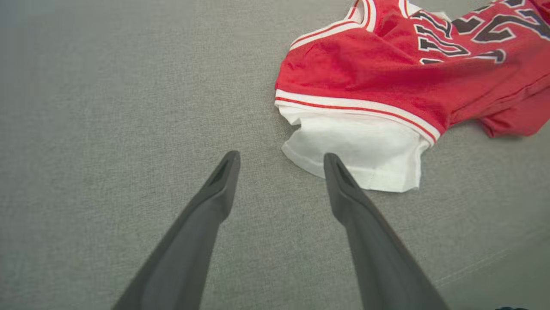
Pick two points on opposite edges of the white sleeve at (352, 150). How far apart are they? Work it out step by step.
Actual size ≈ 12.2 cm
Opposite edges: (283, 143), (421, 157)
Size in the image = √((421 − 283)² + (157 − 143)²) = 139 px
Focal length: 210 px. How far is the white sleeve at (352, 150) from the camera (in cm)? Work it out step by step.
Distance from the camera = focal length × actual size ÷ size in the image = 210 × 12.2 ÷ 139 = 18.4 cm
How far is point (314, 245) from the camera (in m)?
0.16
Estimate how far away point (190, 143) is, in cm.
18.6
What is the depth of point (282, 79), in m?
0.21
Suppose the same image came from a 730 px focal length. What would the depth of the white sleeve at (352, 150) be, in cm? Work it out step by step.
Distance from the camera = focal length × actual size ÷ size in the image = 730 × 12.2 ÷ 139 = 64.1 cm
